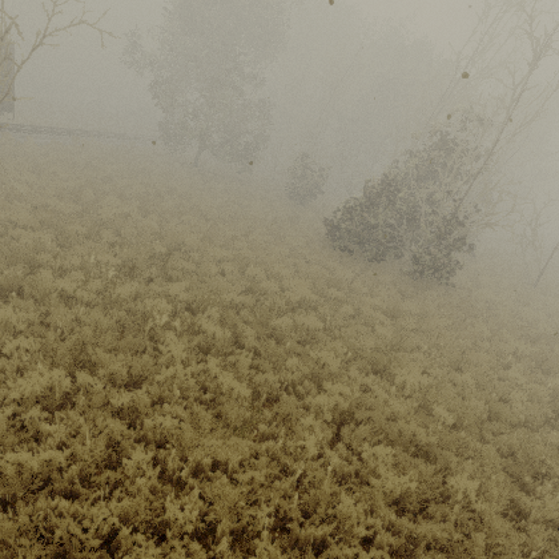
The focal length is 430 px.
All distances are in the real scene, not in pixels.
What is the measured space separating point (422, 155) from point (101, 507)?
1983 cm

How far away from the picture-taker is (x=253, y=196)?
92.1 feet

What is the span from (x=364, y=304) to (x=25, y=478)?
35.9ft

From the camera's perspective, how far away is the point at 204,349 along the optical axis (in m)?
8.67

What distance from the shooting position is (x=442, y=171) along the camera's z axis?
20.4 metres

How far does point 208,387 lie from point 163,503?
2618 mm

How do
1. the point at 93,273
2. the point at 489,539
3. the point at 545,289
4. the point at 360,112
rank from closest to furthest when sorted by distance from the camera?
the point at 489,539 → the point at 93,273 → the point at 545,289 → the point at 360,112

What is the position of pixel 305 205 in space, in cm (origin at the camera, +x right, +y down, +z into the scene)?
(169, -494, 3090)

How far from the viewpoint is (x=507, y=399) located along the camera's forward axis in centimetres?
1028

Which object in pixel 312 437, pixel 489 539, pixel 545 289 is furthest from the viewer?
pixel 545 289

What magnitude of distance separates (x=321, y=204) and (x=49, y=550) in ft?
105

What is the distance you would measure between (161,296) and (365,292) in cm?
792

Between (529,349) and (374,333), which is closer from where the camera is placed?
(374,333)

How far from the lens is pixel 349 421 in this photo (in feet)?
24.2

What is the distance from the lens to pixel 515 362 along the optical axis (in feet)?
40.8

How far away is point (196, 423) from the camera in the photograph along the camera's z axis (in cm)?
630

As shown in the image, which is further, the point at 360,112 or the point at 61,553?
the point at 360,112

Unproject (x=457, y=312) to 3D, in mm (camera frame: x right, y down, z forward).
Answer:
(6228, 1252, 15544)

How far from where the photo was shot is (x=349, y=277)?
16.2 metres

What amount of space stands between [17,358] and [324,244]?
16.0 metres

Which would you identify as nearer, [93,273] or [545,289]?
[93,273]
